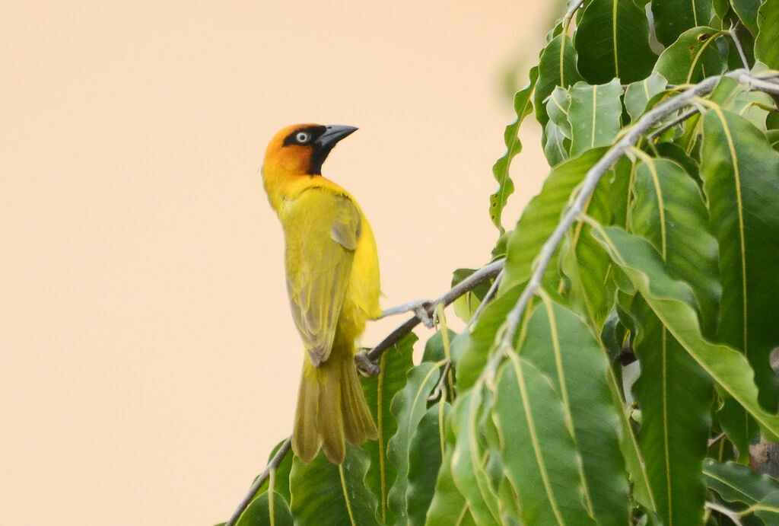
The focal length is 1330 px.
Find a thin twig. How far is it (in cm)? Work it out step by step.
Pixel: (445, 300)
Edge pixels: (360, 371), (504, 259)
Span in the image = √((504 − 360)² + (371 − 259)²) = 182 px
Real span ≈ 6.1 cm
Distance = focal length × real span / span in the image = 1330 × 6.1 / 182 = 44.6 cm
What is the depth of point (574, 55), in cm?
48.1
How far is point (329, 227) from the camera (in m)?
0.614
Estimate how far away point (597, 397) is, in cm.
32.1
